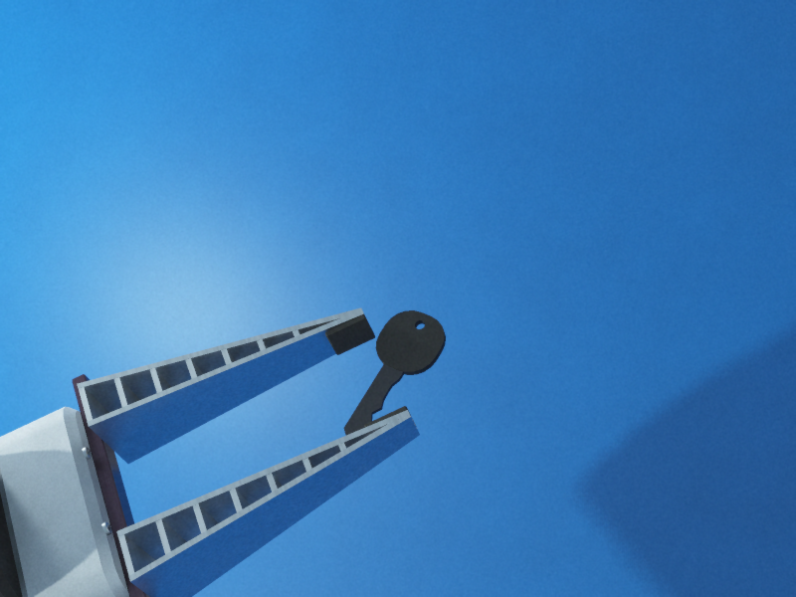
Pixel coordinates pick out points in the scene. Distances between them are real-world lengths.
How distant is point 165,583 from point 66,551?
0.04 m

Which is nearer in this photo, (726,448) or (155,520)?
(155,520)

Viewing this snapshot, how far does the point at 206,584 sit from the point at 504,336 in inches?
14.34

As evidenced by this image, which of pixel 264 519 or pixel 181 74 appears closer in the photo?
pixel 264 519

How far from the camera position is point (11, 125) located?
1.00 metres

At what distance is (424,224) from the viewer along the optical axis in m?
0.83

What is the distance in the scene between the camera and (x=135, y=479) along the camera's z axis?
842mm

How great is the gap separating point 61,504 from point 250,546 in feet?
0.24

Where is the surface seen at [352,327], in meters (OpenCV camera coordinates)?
(-0.018, 0.012, 0.475)

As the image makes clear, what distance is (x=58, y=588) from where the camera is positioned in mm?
435

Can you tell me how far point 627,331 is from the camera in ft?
2.48

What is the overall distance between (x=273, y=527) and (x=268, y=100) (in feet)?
1.73

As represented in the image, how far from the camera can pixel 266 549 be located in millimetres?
788

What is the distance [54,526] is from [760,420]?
1.402ft

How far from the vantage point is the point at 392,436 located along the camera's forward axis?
17.73 inches

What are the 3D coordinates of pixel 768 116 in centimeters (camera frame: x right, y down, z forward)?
(23.7, -11.6, 77.2)

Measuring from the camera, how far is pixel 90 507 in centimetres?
45.0

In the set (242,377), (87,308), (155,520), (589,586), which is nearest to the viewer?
(155,520)

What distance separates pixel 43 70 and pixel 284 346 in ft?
2.09

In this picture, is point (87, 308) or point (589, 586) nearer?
point (589, 586)

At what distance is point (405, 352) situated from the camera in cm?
46.9

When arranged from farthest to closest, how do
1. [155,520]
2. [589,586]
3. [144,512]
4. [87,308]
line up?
[87,308], [144,512], [589,586], [155,520]

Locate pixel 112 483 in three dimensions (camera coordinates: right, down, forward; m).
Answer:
(-0.110, 0.071, 0.465)
